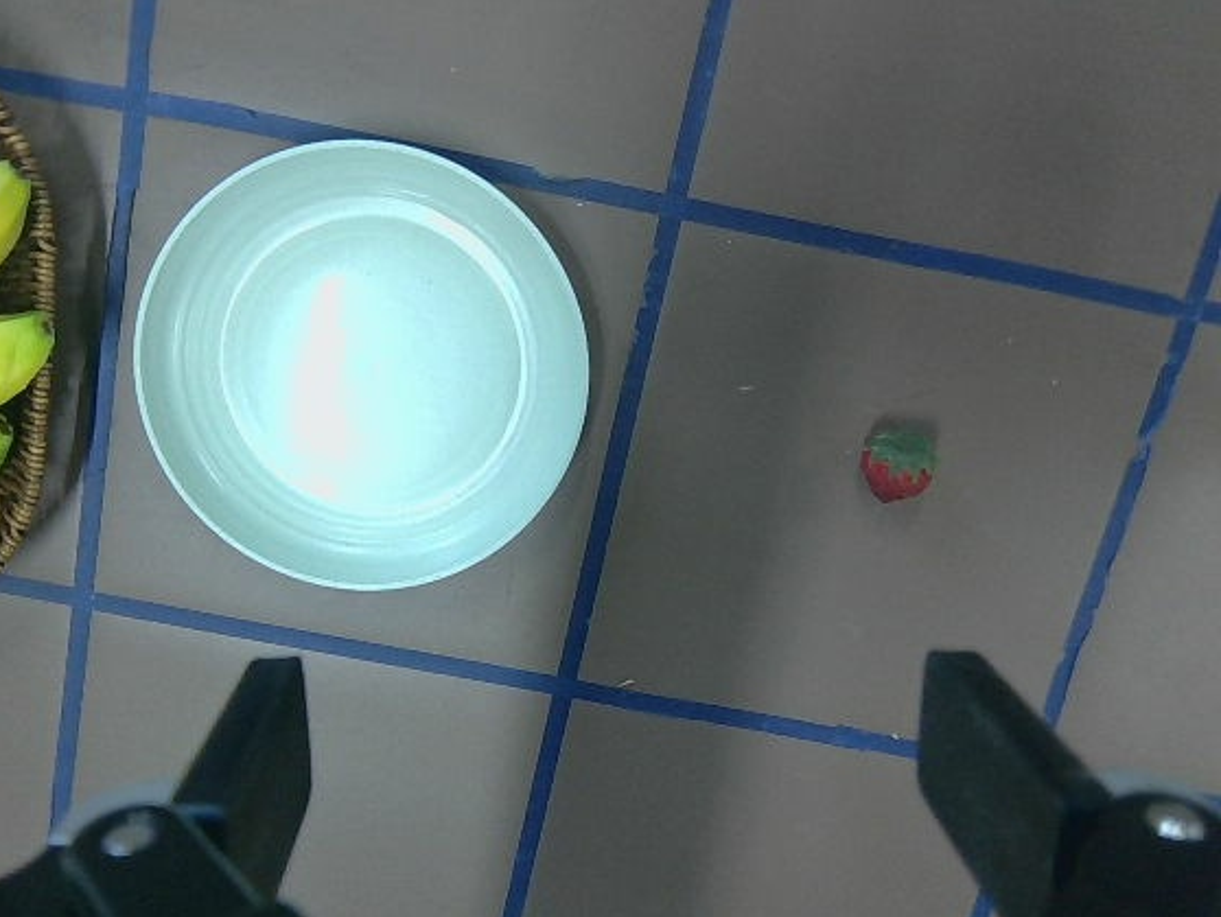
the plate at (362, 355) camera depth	46 cm
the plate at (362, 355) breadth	20 cm
